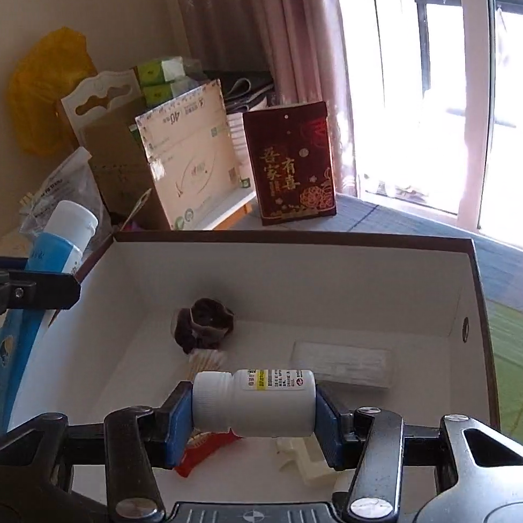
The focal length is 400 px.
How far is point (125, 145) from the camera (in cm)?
102.0
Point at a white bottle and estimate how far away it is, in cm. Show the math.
Position in the image: (249, 401)
Edge pixels: (253, 436), (254, 369)
Apparent size = √((254 - 253)² + (436 - 369)²) = 67 px
True size ≈ 2.1 cm
Distance = focal length × true size / apparent size = 400 × 2.1 / 67 = 12.5 cm
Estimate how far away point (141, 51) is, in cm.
149.6
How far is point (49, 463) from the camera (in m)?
0.068
